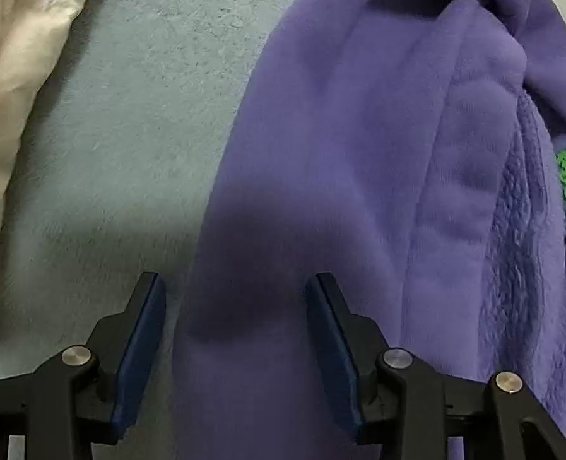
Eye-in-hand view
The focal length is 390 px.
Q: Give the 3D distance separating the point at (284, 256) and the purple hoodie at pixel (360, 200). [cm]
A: 2.9 cm
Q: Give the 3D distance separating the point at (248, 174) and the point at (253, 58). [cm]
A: 4.4 cm
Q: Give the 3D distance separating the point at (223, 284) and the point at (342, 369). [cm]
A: 4.1 cm
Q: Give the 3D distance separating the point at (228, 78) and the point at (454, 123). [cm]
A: 7.9 cm
